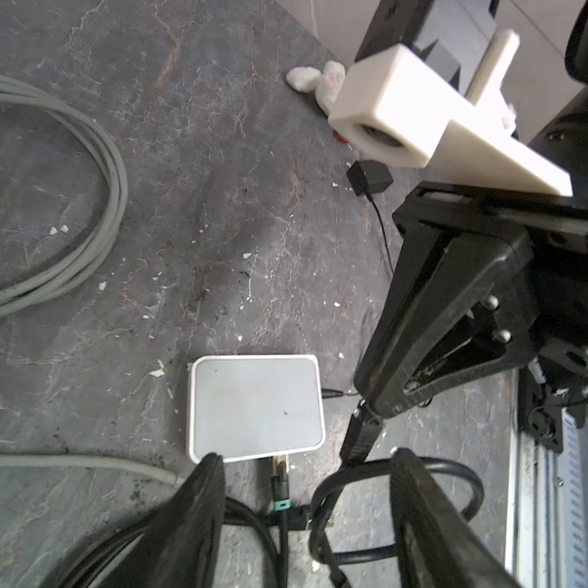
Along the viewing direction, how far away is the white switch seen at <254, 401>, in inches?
approx. 10.0 in
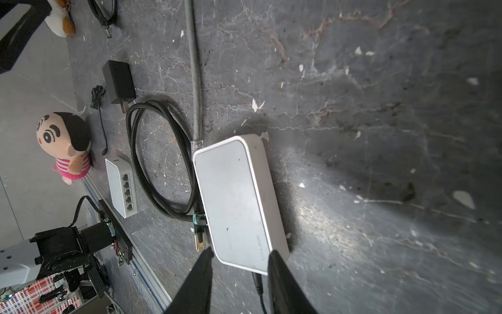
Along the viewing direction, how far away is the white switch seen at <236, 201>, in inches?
approx. 5.7 in
